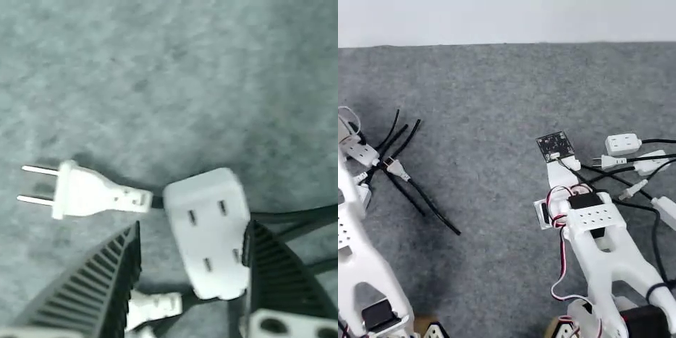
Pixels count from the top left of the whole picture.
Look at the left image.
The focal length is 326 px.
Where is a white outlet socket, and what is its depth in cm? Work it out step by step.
Location: (208, 231)
Edges: (196, 175), (236, 297)
Size in the image = sqrt((236 - 196)**2 + (297 - 175)**2) = 128 px
Real size ~ 5.6 cm
Distance = focal length * real size / size in the image = 326 * 5.6 / 128 = 14.3 cm
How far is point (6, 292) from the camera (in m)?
0.149
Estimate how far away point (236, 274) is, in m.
0.139
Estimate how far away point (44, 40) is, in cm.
13.4
